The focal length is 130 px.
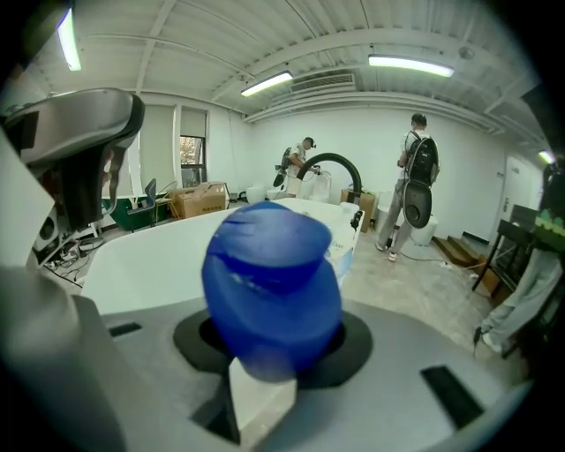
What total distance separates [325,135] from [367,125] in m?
0.970

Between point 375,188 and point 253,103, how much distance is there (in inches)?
149.25

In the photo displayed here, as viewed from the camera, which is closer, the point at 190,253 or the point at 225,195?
the point at 190,253

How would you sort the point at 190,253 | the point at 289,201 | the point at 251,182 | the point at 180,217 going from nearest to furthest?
the point at 190,253 < the point at 289,201 < the point at 180,217 < the point at 251,182

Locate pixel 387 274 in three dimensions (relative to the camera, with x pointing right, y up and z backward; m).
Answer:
(1.192, -0.502, -1.116)

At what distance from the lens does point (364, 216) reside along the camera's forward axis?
2018 mm

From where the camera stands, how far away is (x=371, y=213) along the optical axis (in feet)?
6.333

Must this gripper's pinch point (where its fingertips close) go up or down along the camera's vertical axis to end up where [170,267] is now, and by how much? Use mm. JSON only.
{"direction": "down", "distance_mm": 155}

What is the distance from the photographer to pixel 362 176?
96.88 inches

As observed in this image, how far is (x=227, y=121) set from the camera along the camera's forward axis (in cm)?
313.4

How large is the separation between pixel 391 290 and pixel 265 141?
447.8 cm

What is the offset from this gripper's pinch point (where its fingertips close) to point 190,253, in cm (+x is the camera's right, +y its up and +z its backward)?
(-45.1, -9.0, -54.0)

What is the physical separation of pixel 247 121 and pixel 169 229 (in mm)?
4389

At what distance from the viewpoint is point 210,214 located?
72.9 centimetres

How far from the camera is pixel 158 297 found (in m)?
0.511

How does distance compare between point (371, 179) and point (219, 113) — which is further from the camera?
point (219, 113)

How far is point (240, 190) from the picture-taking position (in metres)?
4.303

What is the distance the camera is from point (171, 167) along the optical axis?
2579mm

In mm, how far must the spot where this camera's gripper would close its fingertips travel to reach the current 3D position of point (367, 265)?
1629

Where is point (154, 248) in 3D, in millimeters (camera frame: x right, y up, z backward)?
(-566, -99, -500)

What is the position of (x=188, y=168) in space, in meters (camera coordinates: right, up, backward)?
(-2.265, 1.558, -2.975)

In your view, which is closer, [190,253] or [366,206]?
[190,253]

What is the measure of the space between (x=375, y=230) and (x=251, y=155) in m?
4.186

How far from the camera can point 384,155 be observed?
2.057 m

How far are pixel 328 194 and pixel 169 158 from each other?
378.6 centimetres

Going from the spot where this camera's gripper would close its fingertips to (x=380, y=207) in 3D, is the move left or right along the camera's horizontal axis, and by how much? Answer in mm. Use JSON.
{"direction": "right", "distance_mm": 1992}

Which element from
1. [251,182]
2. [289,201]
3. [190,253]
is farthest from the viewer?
[251,182]
